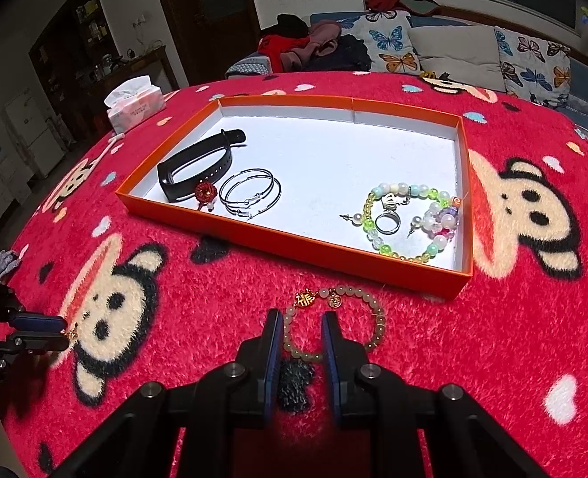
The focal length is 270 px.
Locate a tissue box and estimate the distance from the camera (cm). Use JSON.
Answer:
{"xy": [135, 105], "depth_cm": 43.1}

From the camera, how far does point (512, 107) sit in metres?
0.28

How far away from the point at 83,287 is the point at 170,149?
0.593 ft

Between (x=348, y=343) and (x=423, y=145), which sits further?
(x=423, y=145)

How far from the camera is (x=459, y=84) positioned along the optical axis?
0.34 meters

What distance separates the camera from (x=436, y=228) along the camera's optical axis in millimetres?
167

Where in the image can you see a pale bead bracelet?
(377, 325)

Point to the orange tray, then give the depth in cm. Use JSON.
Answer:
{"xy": [282, 245], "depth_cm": 16.9}

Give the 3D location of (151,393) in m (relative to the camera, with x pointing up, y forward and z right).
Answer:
(-0.046, 0.064, -0.043)

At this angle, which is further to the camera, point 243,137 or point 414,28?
point 414,28

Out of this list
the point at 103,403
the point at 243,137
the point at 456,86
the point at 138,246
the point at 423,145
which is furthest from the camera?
the point at 456,86

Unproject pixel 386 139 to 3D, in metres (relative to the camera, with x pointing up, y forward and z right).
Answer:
(0.101, 0.252, 0.093)

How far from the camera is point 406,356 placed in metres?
0.13

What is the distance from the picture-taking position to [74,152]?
290.9 centimetres

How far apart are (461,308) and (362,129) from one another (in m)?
0.21

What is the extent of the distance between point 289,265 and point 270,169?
4.21 inches

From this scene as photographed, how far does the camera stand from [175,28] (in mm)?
1748

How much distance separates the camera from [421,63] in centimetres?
127.2

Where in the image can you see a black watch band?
(197, 165)

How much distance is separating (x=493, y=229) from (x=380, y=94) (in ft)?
0.83

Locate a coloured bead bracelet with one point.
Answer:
[410, 249]

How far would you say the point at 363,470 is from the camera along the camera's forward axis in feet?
0.30
